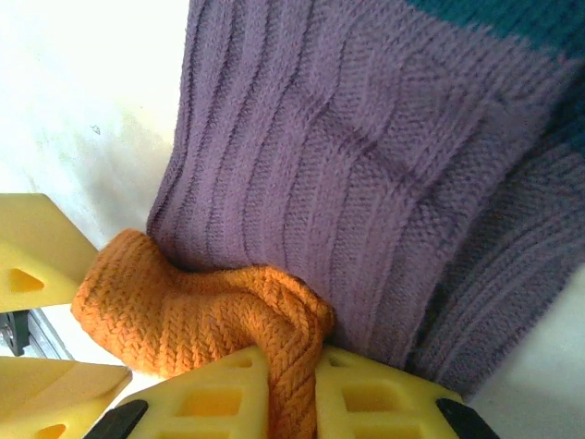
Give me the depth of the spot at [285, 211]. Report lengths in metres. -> 0.077 m
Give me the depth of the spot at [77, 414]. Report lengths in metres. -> 0.078 m
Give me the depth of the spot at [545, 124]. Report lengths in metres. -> 0.051 m
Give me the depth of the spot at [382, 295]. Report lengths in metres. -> 0.070 m
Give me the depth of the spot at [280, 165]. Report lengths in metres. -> 0.076 m
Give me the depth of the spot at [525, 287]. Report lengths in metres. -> 0.060 m
